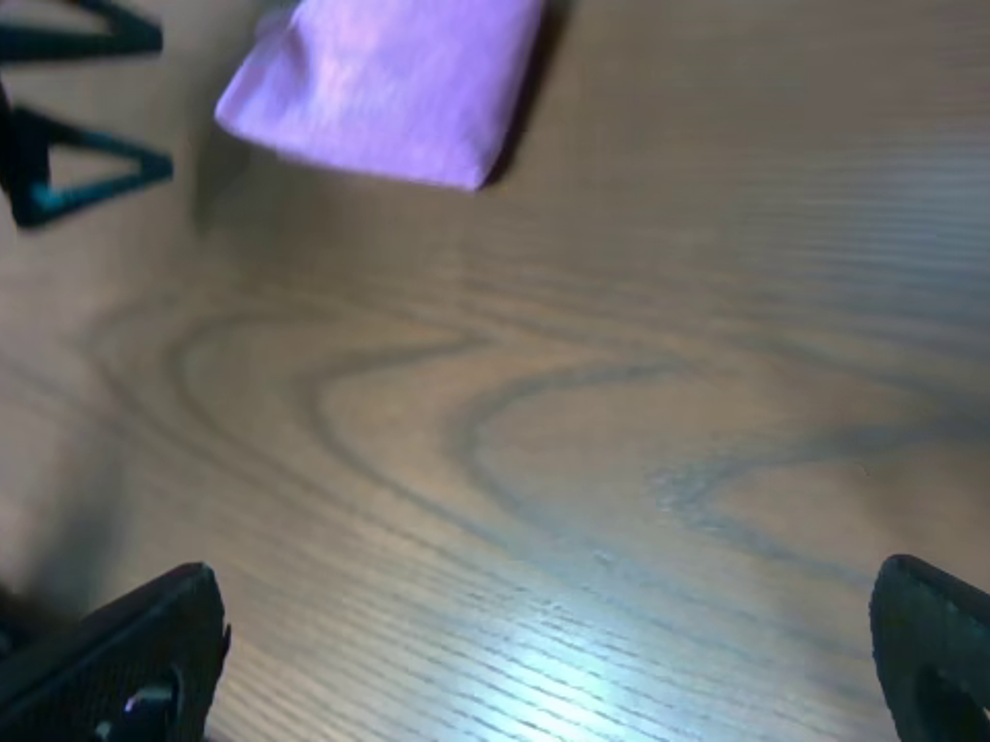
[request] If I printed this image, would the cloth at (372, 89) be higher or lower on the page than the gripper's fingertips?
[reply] higher
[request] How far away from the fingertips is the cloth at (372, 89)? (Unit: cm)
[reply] 27.4
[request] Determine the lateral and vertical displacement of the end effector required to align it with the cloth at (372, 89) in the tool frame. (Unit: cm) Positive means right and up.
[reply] [-7.6, 6.1]
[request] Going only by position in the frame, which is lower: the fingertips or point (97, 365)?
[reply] the fingertips
